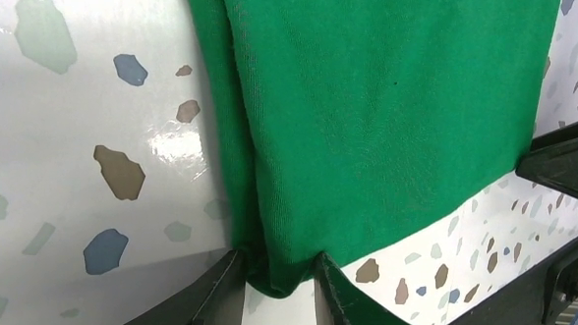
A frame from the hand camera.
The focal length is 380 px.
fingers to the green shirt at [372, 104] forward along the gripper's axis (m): 0.054
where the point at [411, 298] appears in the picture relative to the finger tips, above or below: below
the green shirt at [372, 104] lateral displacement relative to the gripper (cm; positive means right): +3.9
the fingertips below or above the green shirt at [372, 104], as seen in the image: below
